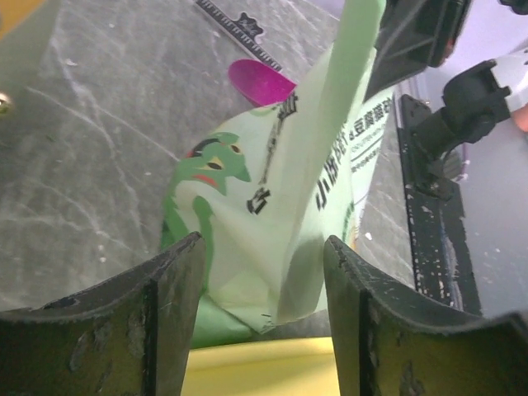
How far left or right of the fingertips is the scoop?
=> left: 0.017 m
Determine if the end effector, advanced 0.5 m along its pointing direction, would still be short of the scoop. Answer yes or no.
=> no
